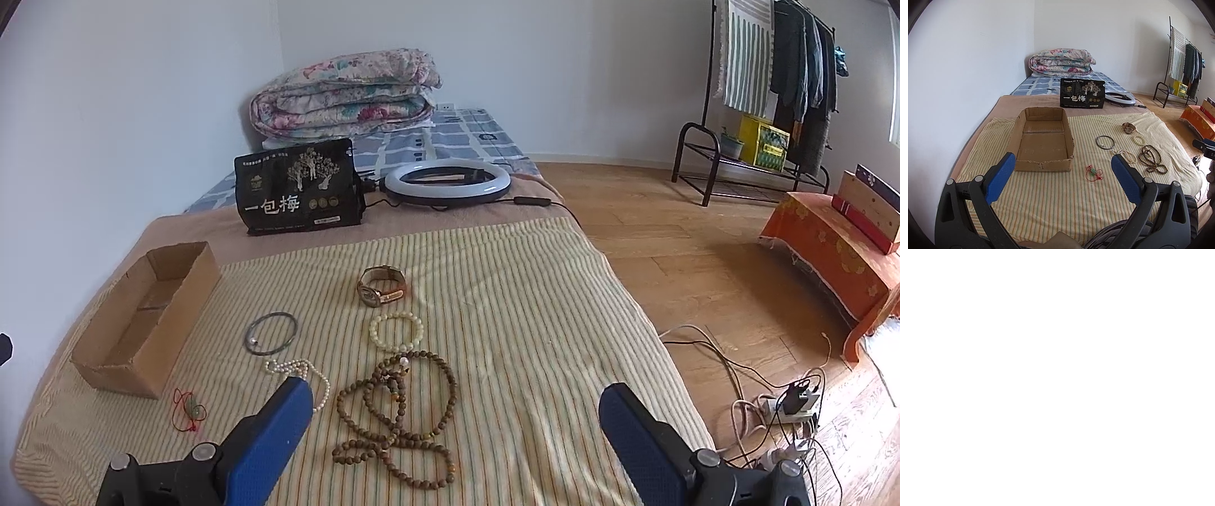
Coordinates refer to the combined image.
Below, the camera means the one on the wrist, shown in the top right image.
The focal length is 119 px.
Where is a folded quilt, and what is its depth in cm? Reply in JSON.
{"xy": [1061, 63], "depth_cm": 120.2}
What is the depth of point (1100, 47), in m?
1.483
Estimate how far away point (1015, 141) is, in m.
0.346
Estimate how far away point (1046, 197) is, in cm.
24.2
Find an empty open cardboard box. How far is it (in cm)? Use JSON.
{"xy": [1042, 142], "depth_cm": 39.4}
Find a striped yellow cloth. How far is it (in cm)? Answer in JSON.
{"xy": [1061, 191], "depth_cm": 25.6}
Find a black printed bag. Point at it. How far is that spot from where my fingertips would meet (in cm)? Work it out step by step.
Where the fingertips would meet: pixel (1061, 151), depth ≈ 13.1 cm
Black printed bag: pixel (1082, 93), depth ≈ 58.8 cm
Forward = object depth - fingertip depth = 58.8 - 13.1 = 45.7 cm
Right of the fingertips ≈ 10.5 cm
Down from the fingertips ≈ -17.4 cm
Distance = sqrt(forward^2 + right^2 + down^2) = sqrt(45.7^2 + 10.5^2 + (-17.4)^2) = 50.0 cm
